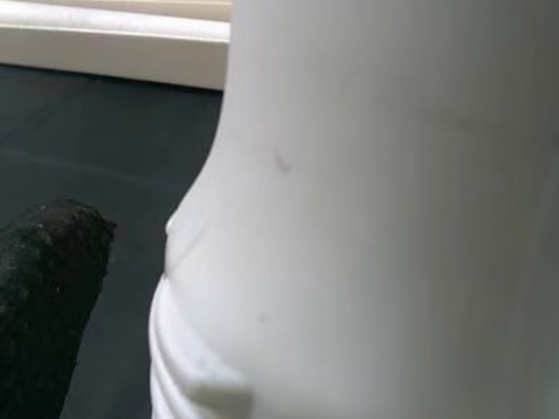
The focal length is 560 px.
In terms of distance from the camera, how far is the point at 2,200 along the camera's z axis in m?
0.279

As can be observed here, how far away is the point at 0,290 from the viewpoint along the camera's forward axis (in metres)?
0.067

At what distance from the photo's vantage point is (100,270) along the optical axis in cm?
9.6

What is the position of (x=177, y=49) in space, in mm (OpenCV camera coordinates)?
(-63, -99, 334)

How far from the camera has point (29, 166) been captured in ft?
0.981

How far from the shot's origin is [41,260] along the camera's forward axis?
0.075m

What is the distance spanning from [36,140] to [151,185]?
103 millimetres

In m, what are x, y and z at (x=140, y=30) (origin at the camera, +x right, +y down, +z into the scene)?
(-0.088, -0.114, 0.341)

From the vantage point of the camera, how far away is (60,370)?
77 mm

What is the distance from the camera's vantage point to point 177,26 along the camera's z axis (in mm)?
329

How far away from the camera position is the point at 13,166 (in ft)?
0.991

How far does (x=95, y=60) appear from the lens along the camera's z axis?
373 millimetres

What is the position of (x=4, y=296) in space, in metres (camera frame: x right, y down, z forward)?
(-0.034, 0.011, 0.066)
